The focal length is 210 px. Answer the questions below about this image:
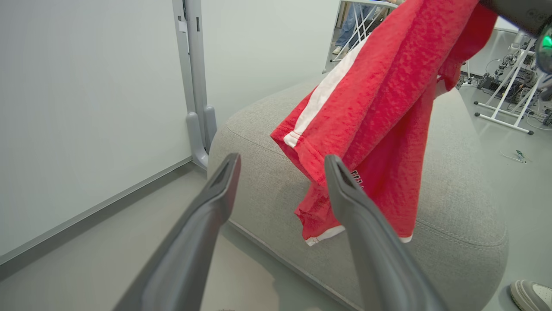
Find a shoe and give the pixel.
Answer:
(532, 293)

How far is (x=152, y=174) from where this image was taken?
633 mm

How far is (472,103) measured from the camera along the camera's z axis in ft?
7.894

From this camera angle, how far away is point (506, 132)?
1.987 m

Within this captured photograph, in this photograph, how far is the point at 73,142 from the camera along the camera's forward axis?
43.3cm

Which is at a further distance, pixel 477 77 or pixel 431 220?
pixel 477 77

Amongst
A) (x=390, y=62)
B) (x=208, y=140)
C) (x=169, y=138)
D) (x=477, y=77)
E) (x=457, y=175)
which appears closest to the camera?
(x=390, y=62)

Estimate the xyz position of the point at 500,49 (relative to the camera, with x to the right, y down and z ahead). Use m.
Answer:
(2.742, -1.217, 2.394)

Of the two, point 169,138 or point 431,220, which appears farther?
point 169,138

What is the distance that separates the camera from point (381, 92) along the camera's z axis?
0.185m

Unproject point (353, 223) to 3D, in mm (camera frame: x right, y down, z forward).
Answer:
(28, 27, 75)

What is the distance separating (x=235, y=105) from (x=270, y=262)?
0.561 meters

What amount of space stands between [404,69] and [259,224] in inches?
14.31

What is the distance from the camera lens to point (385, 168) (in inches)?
8.89

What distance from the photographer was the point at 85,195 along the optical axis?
49.3 cm

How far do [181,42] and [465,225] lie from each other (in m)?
0.699

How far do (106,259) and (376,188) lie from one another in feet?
2.050

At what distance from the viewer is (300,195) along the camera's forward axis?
34.5 centimetres
